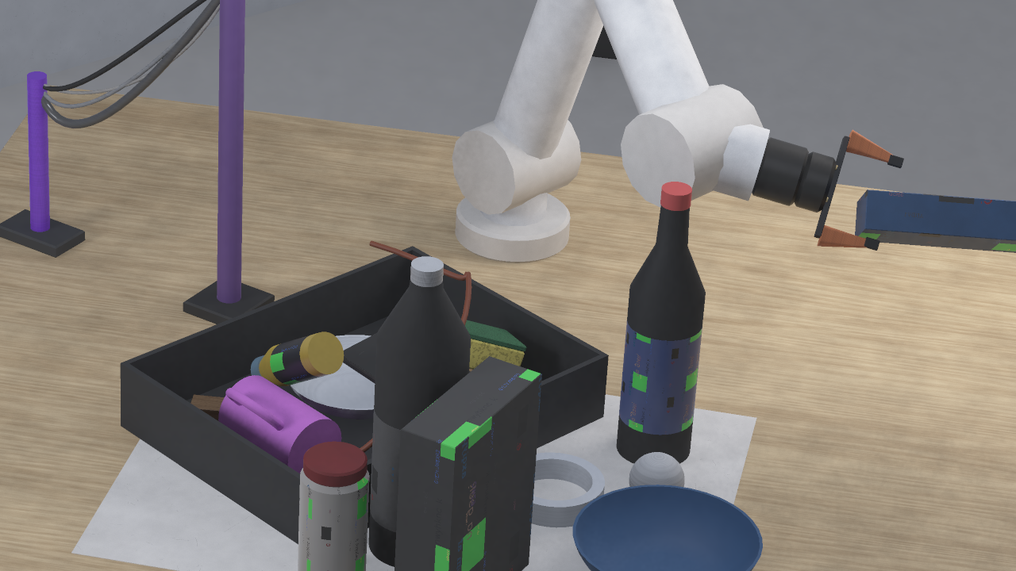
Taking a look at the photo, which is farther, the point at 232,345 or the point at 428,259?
the point at 232,345

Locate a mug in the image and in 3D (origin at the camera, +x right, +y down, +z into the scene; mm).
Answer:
[275,420], at (-228, 133, 3031)

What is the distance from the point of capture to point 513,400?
2825 millimetres

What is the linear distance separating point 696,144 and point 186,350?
0.57m

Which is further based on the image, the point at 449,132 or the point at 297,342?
the point at 449,132

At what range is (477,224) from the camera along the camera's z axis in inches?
137.90

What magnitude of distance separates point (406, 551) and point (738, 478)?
0.45 metres

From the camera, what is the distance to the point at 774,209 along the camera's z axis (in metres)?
3.65

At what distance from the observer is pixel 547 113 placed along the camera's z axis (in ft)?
11.19

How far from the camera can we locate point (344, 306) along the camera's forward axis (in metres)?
3.31

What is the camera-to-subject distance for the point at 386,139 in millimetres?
3756

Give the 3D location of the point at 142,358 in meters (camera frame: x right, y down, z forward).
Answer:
(-0.371, 0.074, 3.124)

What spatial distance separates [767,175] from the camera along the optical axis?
310.0 cm

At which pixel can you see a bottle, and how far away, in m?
[300,359], 3.097 m

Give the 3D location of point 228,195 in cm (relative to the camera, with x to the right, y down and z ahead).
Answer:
(-29.8, -9.6, 328.9)

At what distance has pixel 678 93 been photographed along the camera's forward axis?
10.240 ft

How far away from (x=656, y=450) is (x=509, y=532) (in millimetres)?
273

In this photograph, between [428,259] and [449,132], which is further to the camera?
[449,132]

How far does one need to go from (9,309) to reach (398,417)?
0.65m
